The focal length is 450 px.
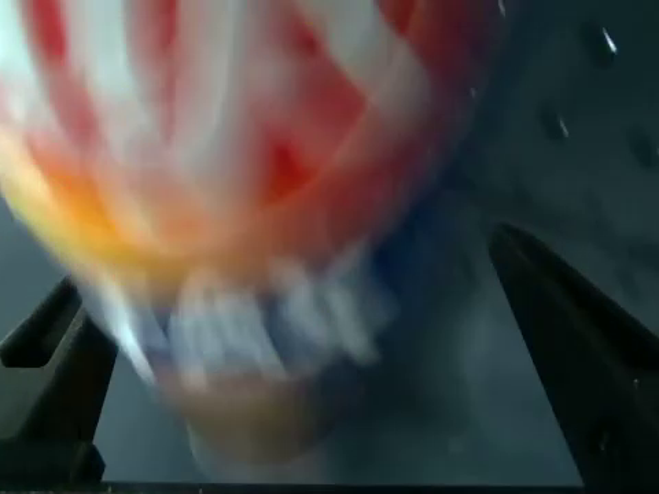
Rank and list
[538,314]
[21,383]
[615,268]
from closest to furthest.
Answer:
[21,383] < [538,314] < [615,268]

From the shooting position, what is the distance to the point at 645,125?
10.8cm

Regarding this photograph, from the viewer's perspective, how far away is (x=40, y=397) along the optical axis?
0.07 m

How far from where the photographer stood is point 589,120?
11.2 centimetres

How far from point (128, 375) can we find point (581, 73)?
186 millimetres

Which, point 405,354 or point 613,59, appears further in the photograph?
point 405,354

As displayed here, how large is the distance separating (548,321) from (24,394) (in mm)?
97

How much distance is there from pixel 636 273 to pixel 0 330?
0.24 m

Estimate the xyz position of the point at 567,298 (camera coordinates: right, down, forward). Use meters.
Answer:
(0.046, 0.010, 0.093)

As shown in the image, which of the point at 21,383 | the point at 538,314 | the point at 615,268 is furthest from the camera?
the point at 615,268

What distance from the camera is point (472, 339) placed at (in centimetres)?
18.8

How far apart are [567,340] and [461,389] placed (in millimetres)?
101

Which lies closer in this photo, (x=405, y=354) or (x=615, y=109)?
(x=615, y=109)

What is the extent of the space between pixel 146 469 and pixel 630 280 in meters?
0.17

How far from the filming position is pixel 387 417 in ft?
0.58

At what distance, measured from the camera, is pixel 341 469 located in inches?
6.54

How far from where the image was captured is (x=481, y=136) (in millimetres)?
129

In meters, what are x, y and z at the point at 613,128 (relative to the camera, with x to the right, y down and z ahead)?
(0.065, -0.027, 0.111)

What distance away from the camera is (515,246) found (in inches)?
4.25

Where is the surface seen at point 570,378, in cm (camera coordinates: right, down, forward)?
(4.5, 2.5, 9.1)

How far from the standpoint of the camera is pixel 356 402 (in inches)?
7.03

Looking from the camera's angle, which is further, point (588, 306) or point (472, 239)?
point (472, 239)
